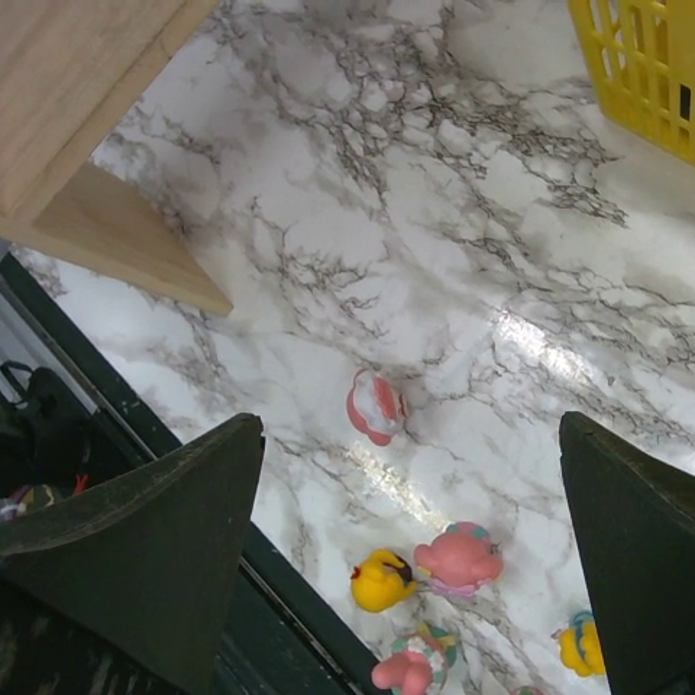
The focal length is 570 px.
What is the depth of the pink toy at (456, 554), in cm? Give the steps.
Actual size ~ 4.1 cm
Opposite edges: (443, 534), (478, 588)
Apparent size = sqrt((478 - 443)**2 + (588 - 534)**2) = 64 px
Depth = focal length * actual size / apparent size = 570 * 4.1 / 64 = 36.5 cm
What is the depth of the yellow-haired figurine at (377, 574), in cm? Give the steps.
Actual size ~ 3.7 cm
Opposite edges: (368, 558), (395, 604)
Apparent size = sqrt((395 - 368)**2 + (604 - 558)**2) = 53 px
Depth = focal length * actual size / apparent size = 570 * 3.7 / 53 = 39.8 cm
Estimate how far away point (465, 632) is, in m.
0.416
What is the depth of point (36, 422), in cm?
50.4
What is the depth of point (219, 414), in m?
0.515
